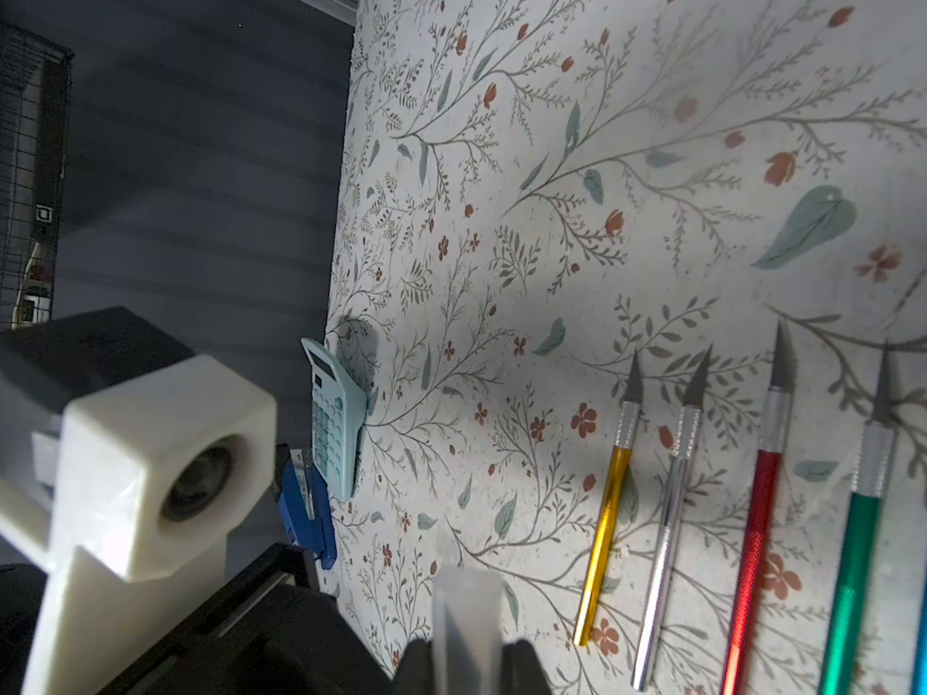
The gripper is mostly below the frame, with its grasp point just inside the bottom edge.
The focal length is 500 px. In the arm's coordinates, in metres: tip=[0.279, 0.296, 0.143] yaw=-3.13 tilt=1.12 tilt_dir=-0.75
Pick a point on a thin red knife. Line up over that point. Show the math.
Thin red knife: pixel (783, 371)
Where the gripper would land: (806, 599)
Offset right in the image: about 0.003 m
Offset up in the image: about 0.071 m
Image right, in the arm's axes = (cos(yaw), sin(yaw)) = (cos(-3.13), sin(-3.13)) = (-1.000, -0.012)
Image up, in the arm's axes = (-sin(yaw), cos(yaw)) = (0.012, -1.000)
Move = offset right * image right + offset up * image up = 0.003 * (-1.000, -0.012) + 0.071 * (0.012, -1.000) = (-0.002, -0.071) m
Goal = tip + move = (0.279, 0.296) + (-0.002, -0.071) = (0.277, 0.225) m
Distance to move = sqrt((-0.002)^2 + (-0.071)^2) = 0.071 m
Lined up before the move (within 0.02 m)? 0.071 >= 0.02, so no
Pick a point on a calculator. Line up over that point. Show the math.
Calculator: pixel (337, 399)
Where the gripper would land: (806, 599)
Offset right in the image: about -0.393 m
Offset up in the image: about 0.117 m
Image right, in the arm's axes = (cos(yaw), sin(yaw)) = (cos(-3.13), sin(-3.13)) = (-1.000, -0.012)
Image up, in the arm's axes = (-sin(yaw), cos(yaw)) = (0.012, -1.000)
Move = offset right * image right + offset up * image up = -0.393 * (-1.000, -0.012) + 0.117 * (0.012, -1.000) = (0.394, -0.112) m
Goal = tip + move = (0.279, 0.296) + (0.394, -0.112) = (0.673, 0.184) m
Distance to move = sqrt(0.394^2 + (-0.112)^2) = 0.410 m
Lined up before the move (within 0.02 m)? 0.410 >= 0.02, so no
